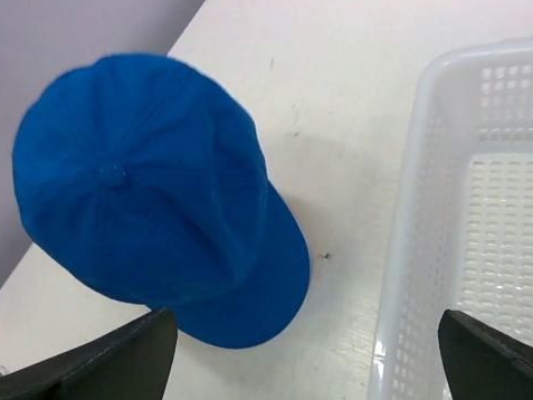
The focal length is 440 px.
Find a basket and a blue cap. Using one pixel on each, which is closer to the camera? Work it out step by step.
Basket: at (529, 229), depth ≈ 39.1 cm
Blue cap: at (144, 191), depth ≈ 27.4 cm
Comparison: 27.4 < 39.1
Closer to the camera: blue cap
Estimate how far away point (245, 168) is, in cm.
32.7
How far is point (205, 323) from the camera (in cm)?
41.6
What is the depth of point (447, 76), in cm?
37.1
